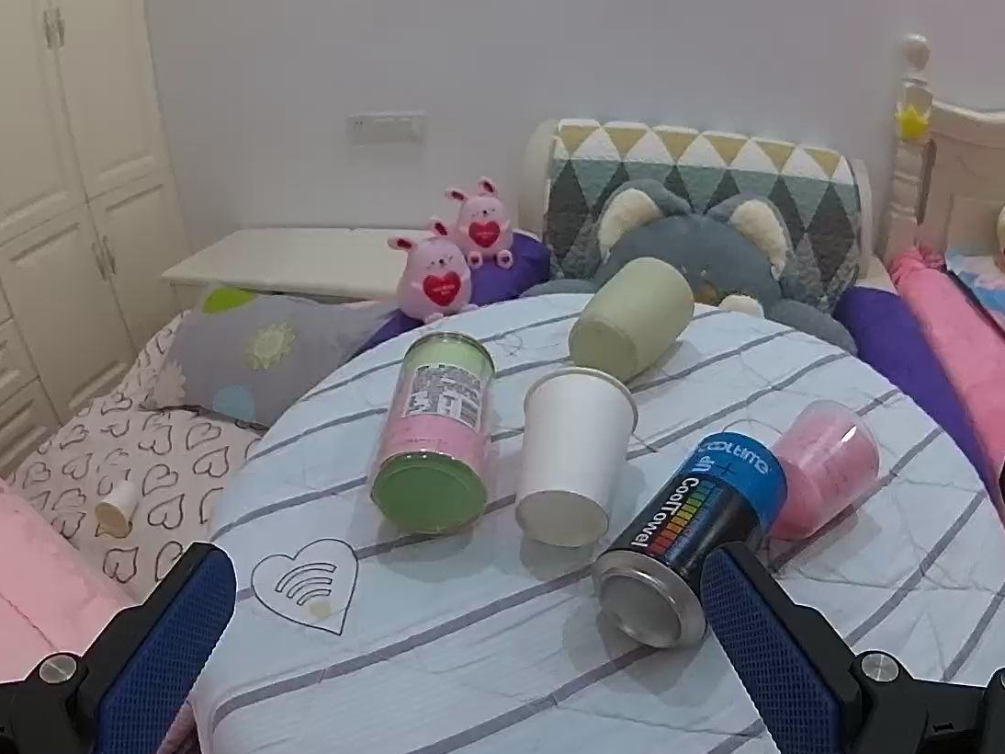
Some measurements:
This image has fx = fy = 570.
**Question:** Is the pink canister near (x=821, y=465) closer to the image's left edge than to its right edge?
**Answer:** no

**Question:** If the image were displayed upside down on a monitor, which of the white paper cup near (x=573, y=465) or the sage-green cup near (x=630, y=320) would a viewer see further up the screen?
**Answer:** the white paper cup

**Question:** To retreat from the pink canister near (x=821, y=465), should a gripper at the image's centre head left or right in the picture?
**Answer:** left

